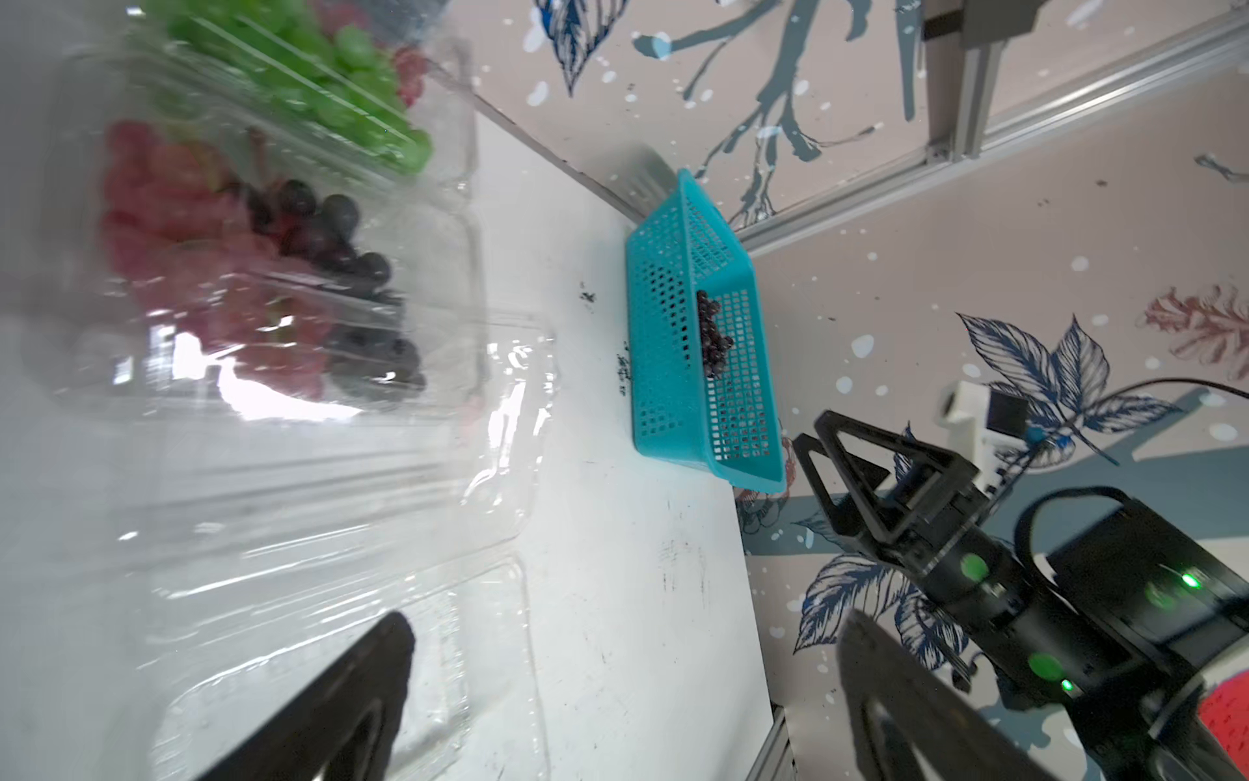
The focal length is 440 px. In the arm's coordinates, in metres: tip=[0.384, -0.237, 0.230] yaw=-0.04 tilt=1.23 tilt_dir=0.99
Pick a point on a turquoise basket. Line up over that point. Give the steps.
Turquoise basket: pixel (704, 424)
Going straight down, the gripper lands at: (242, 626)
Error right in the image ~ 0.283 m
Error up in the image ~ 0.160 m
Image right, in the arm's axes = (cos(yaw), sin(yaw)) = (cos(-0.04), sin(-0.04)) = (0.999, -0.040)
Image up, in the arm's axes = (-sin(yaw), cos(yaw)) = (0.040, 0.999)
Move = error right * image right + error up * image up = 0.283 * (0.999, -0.040) + 0.160 * (0.040, 0.999) = (0.289, 0.149) m
Goal = tip + move = (0.384, -0.237) + (0.289, 0.149) = (0.673, -0.088) m
Length of the move = sqrt(0.289**2 + 0.149**2) = 0.325 m
Lined up to begin with (within 0.02 m)? 0.325 >= 0.02, so no
